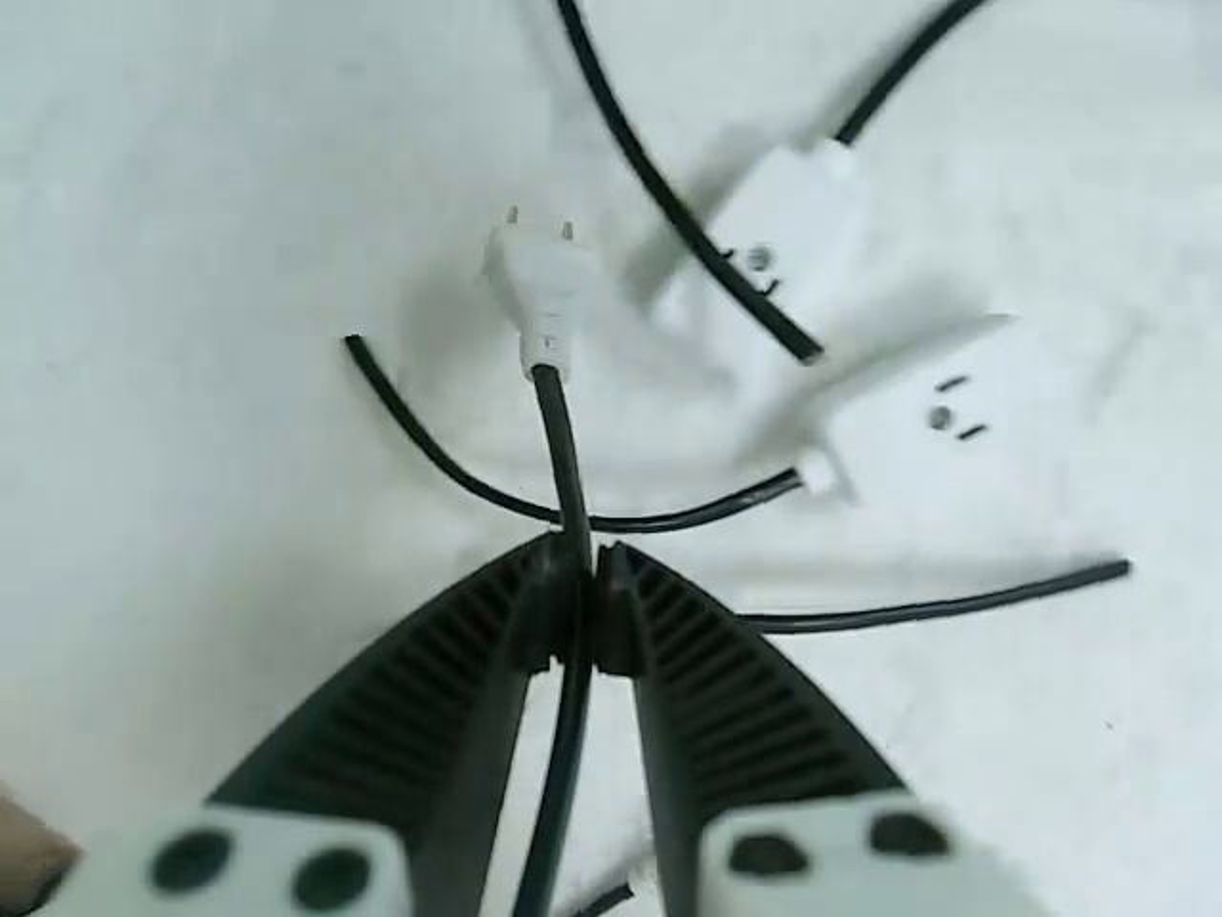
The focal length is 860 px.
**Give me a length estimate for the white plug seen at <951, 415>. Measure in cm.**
close to 6.7 cm

